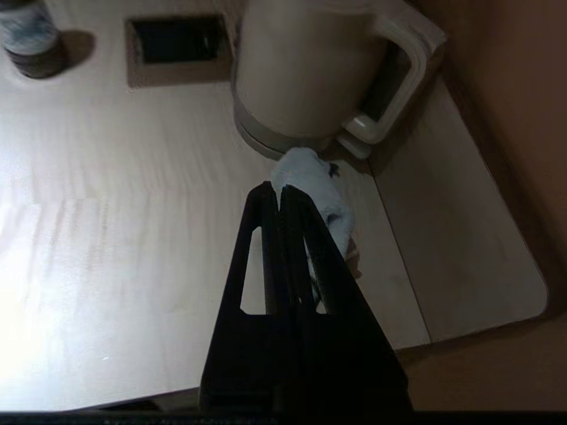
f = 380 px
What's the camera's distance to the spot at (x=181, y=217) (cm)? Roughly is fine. 42
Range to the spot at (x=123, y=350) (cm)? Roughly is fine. 35
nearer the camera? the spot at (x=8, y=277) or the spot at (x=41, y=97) spot at (x=8, y=277)
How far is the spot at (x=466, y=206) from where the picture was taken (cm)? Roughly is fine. 33
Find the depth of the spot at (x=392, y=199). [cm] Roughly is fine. 44
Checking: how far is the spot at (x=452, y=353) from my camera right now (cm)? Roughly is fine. 41
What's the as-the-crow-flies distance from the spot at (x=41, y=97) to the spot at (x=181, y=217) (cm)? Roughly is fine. 26
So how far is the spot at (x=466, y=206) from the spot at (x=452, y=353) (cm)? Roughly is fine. 17
